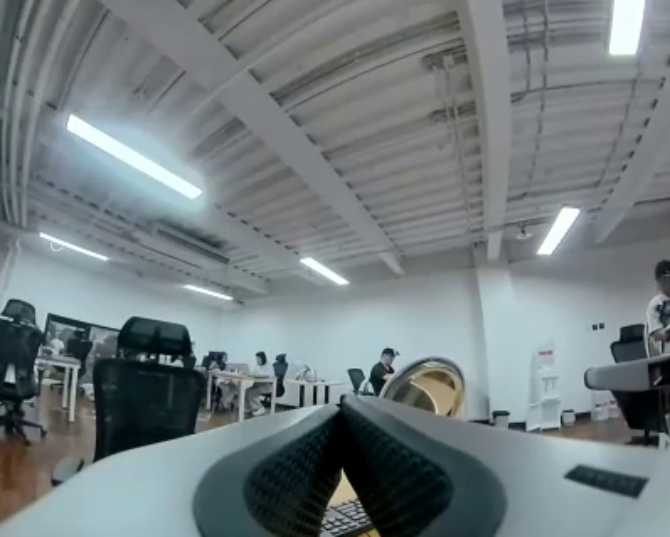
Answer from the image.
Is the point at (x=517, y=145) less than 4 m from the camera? Yes
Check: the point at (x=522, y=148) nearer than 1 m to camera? No
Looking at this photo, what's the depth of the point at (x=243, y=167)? 2.40 m
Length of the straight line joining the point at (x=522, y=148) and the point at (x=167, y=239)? 4.29 m
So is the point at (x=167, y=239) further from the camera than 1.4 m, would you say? Yes
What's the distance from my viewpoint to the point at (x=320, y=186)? 2.28 m
